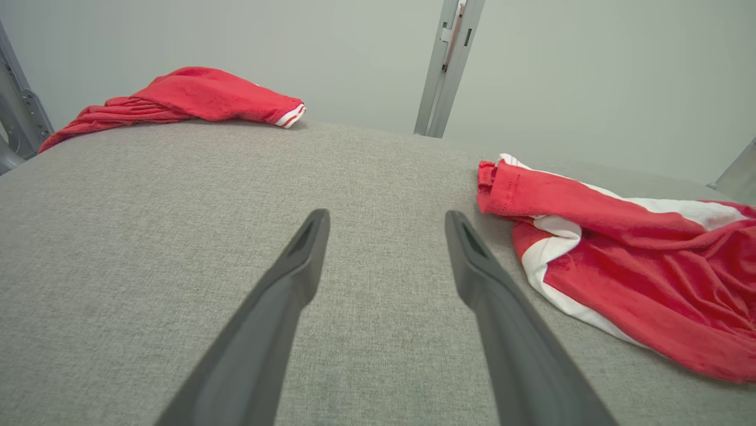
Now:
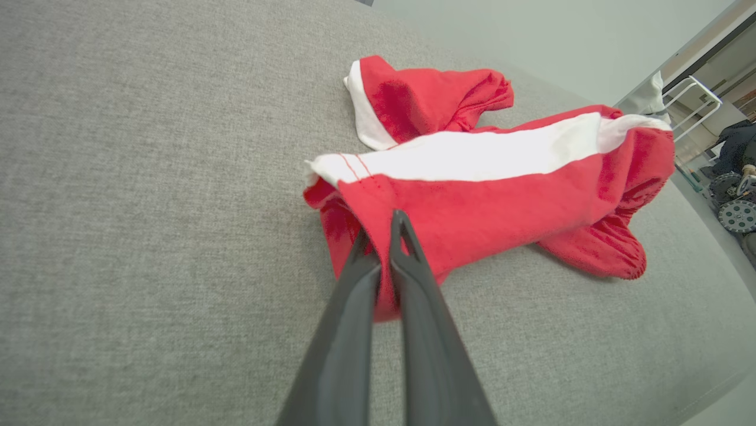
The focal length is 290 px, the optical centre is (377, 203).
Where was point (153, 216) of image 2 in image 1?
[321, 336]
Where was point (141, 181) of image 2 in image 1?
[312, 309]
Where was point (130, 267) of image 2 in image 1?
[309, 376]
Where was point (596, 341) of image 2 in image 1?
out of view
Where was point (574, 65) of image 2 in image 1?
[662, 143]
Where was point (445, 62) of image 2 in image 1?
hidden
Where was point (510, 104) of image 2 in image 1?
hidden
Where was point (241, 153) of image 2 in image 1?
[373, 283]
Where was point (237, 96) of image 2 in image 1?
[365, 238]
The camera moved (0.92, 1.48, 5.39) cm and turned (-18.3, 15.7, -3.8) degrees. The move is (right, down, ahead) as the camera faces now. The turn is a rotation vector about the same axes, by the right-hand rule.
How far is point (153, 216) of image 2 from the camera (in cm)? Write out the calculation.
Same point in image 1: (321, 336)
Lens distortion: small
With the camera's turn undone = (321, 336) rotated by (18.3, -15.7, 3.8) degrees = (234, 235)
Disparity in x = 234 - 153 = 81 px
Pixels from centre = 234 - 377 = -143 px
Depth = (focal length × move right - pixels from centre × move ahead) / disparity = (290 × 0.92 - (-143) × 5.39) / 81 = (266.8 - (-770.77)) / 81 = 1037.57 / 81 = 12.8 cm
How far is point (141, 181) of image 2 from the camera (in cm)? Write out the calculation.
Same point in image 1: (312, 309)
Lens distortion: small
With the camera's turn undone = (312, 309) rotated by (18.3, -15.7, 3.8) degrees = (223, 210)
Disparity in x = 223 - 141 = 82 px
Pixels from centre = 223 - 377 = -154 px
Depth = (focal length × move right - pixels from centre × move ahead) / disparity = (290 × 0.92 - (-154) × 5.39) / 82 = (266.8 - (-830.06)) / 82 = 1096.86 / 82 = 13.4 cm
